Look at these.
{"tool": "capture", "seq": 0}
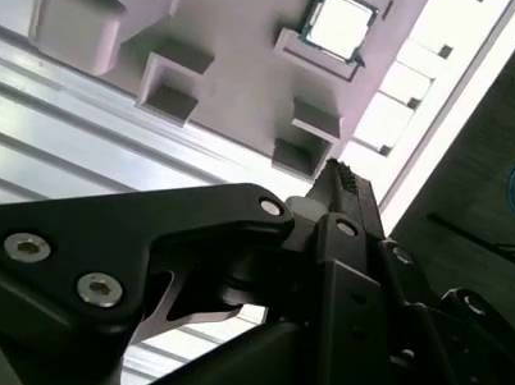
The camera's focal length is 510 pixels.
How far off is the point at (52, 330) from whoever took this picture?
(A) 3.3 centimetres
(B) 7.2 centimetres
B
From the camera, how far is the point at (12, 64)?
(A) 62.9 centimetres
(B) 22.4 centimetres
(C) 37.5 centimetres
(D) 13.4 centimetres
C
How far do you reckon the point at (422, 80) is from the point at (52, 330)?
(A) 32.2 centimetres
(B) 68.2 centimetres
A
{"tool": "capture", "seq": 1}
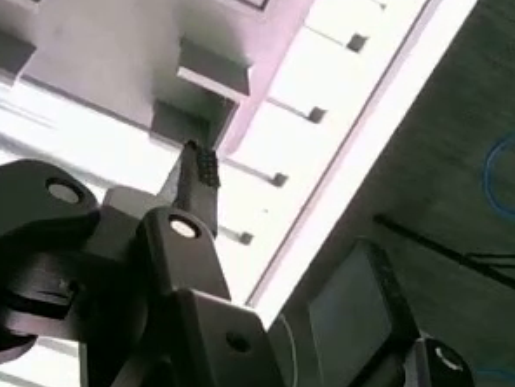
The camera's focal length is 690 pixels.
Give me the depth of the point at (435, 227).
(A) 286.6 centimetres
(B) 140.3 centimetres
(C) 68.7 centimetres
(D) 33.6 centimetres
B
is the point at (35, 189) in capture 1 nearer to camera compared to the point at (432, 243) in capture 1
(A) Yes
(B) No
A
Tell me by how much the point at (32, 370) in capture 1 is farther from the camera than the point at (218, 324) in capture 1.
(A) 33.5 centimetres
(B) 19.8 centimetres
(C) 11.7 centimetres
A
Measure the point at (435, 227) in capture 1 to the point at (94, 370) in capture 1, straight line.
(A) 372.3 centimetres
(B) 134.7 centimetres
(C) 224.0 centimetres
B
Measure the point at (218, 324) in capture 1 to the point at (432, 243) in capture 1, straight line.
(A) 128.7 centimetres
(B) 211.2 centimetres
A
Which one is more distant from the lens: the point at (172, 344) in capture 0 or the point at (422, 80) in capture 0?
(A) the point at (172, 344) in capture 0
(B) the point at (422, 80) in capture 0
A
